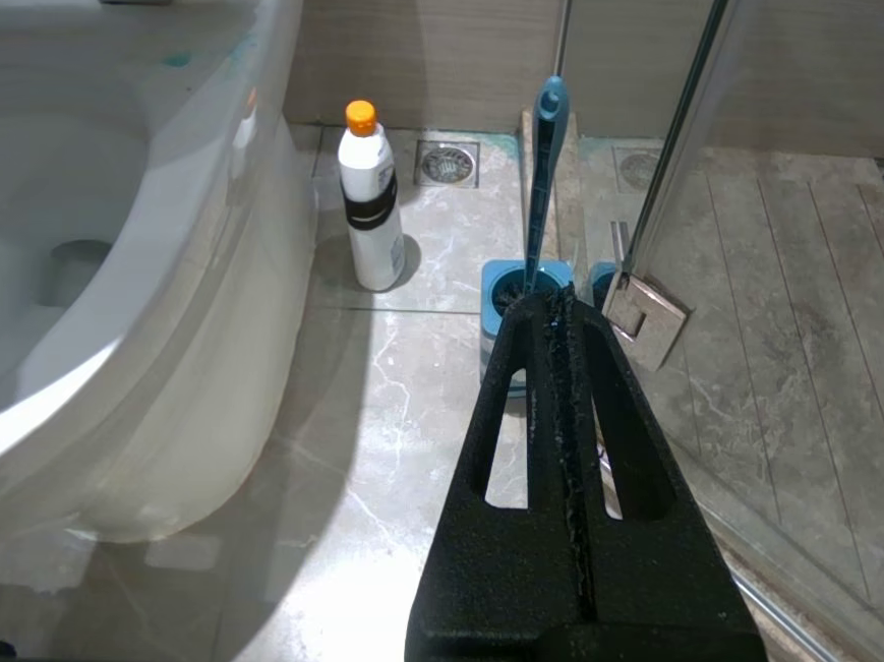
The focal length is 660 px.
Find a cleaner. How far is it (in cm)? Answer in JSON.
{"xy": [365, 157], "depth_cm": 66.1}
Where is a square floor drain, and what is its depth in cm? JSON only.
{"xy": [447, 157], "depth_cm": 93.2}
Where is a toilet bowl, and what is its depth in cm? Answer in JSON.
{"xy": [75, 192], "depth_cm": 61.3}
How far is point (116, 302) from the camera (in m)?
0.364
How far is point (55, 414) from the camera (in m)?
0.339
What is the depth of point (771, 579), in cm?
60.6
